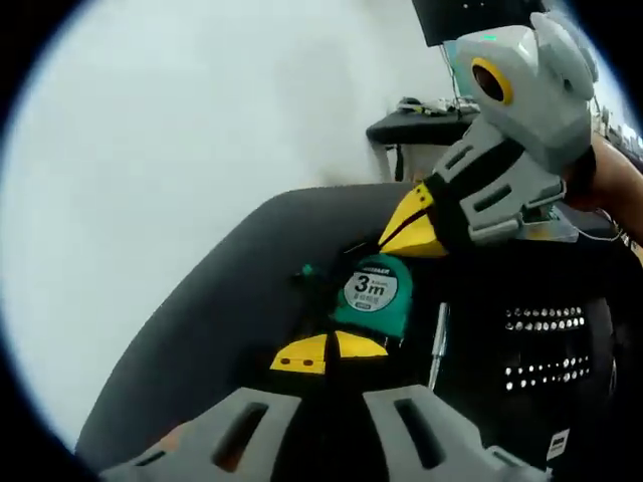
**Which is closest to the camera between the spot at pixel (390, 280) and the black toolbox seen at (252, 290)?**
The spot at pixel (390, 280)

**Does the camera see the spot at pixel (332, 246) at a greater distance than the green tape measure seen at (373, 293)?**
Yes

**Say how much deeper the spot at pixel (468, 200) sits than the spot at pixel (309, 363).**
Approx. 1.0 in

**Is the spot at pixel (278, 324) nearer the camera than the spot at pixel (402, 270), or is it the reverse?**
The spot at pixel (402, 270)

**Along the viewing direction, how far away is the spot at pixel (344, 65)?**
Approx. 25.8 in

